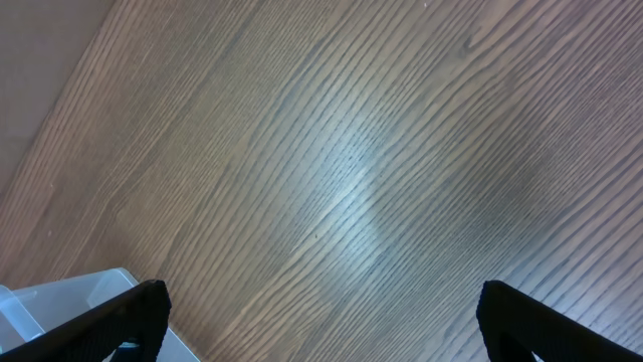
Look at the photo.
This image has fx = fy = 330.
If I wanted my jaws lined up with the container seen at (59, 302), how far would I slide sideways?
left: 10.1 inches
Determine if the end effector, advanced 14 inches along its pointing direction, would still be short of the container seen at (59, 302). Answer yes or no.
no
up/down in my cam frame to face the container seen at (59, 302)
down
